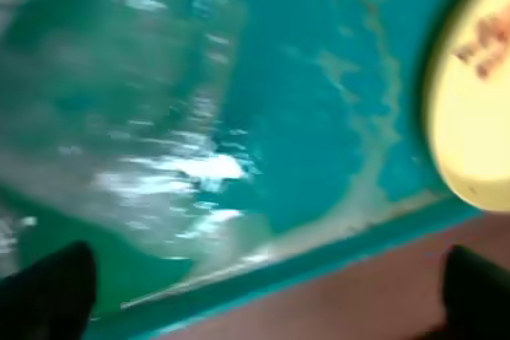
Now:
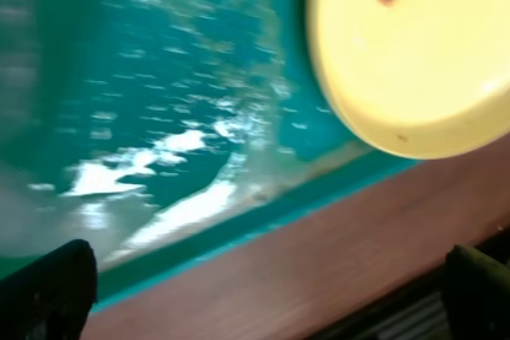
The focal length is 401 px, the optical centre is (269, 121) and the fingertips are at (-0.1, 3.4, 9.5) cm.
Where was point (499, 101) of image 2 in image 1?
out of view
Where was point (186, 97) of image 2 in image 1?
[319, 137]
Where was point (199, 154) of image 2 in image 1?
[317, 187]
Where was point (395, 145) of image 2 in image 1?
[468, 195]
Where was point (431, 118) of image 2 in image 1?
[497, 176]
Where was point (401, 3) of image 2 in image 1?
[492, 80]
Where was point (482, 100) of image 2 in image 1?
out of view
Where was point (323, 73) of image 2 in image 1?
[432, 127]
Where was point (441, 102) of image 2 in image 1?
[506, 164]
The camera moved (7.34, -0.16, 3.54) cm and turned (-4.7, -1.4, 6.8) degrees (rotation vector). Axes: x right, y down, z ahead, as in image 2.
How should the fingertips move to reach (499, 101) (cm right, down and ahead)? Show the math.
Same point in image 1: out of view, so can't triangulate
Depth by eye ≈ 25.9 cm
Right of the camera = (x − centre x) × depth ÷ focal length = (499 − 269) × 25.9 ÷ 401 = 14.9 cm
Down from the camera = (y − centre y) × depth ÷ focal length = (101 − 121) × 25.9 ÷ 401 = -1.3 cm
From the fingertips = (right, down, depth) − fingertips = (14.9, -1.3, 25.9) − (-0.1, 3.4, 9.5) = (15.0, -4.7, 16.4) cm
Between the fingers? no
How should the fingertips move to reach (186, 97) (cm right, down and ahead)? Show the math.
Same point in image 1: (319, 137)
Lens distortion: small
Corrected for the turn = (319, 137) rotated by (4.7, 1.4, -6.8) degrees = (329, 98)
Disparity in x = 329 − 186 = 143 px
Pixels from centre = 329 − 269 = 60 px
Depth = (focal length × move right − pixels from centre × move ahead) ÷ disparity = (401 × 7.34 − 60 × 3.54) ÷ 143 = (2943.34 − 212.4) ÷ 143 = 2730.94 ÷ 143 = 19.1 cm
Right of the camera = (x − centre x) × depth ÷ focal length = (186 − 269) × 19.1 ÷ 401 = -4.0 cm
Down from the camera = (y − centre y) × depth ÷ focal length = (97 − 121) × 19.1 ÷ 401 = -1.1 cm
From the fingertips = (right, down, depth) − fingertips = (-4.0, -1.1, 19.1) − (-0.1, 3.4, 9.5) = (-3.9, -4.5, 9.6) cm
Between the fingers? no
